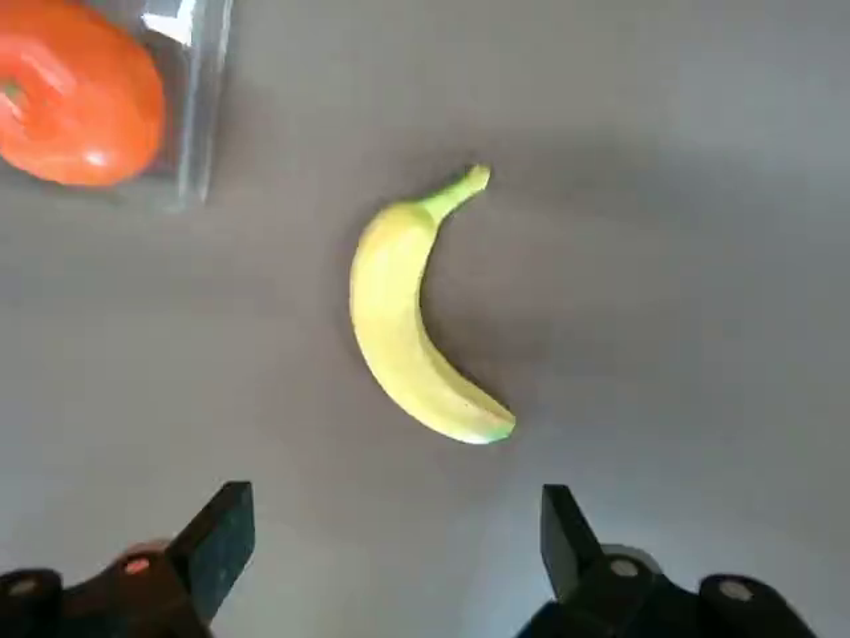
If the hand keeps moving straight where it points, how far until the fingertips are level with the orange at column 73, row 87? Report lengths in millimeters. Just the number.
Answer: 63
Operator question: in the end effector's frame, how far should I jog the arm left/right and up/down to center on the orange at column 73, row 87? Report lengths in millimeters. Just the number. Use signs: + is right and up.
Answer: (-134, 139)
